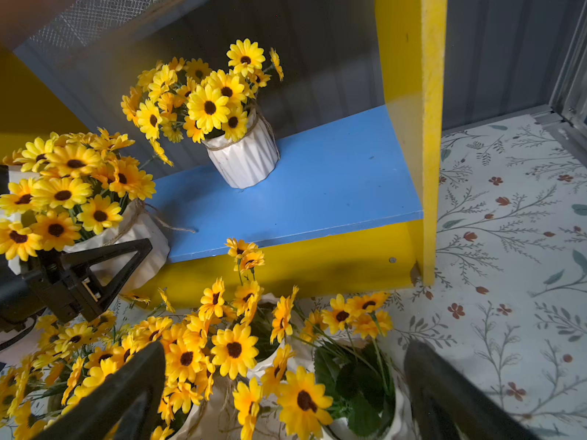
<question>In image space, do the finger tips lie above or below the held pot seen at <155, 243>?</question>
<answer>below</answer>
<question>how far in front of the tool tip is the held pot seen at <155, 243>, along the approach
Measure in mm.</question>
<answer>202 millimeters</answer>
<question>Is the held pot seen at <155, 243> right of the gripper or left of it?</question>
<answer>left</answer>
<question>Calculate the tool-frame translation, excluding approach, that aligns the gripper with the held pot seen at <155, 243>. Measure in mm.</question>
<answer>left 172 millimeters, then down 82 millimeters</answer>
